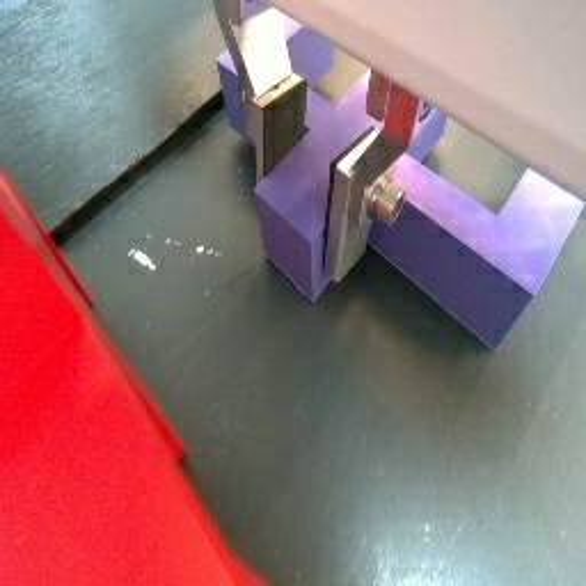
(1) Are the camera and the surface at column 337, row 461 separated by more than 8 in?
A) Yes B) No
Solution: B)
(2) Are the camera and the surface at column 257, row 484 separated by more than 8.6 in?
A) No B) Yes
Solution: A)
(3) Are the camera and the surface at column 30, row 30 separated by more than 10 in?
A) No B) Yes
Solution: A)
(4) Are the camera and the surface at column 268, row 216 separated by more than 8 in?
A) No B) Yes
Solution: A)
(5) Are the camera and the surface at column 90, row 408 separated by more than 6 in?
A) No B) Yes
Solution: A)
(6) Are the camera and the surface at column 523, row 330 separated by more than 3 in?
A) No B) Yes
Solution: B)
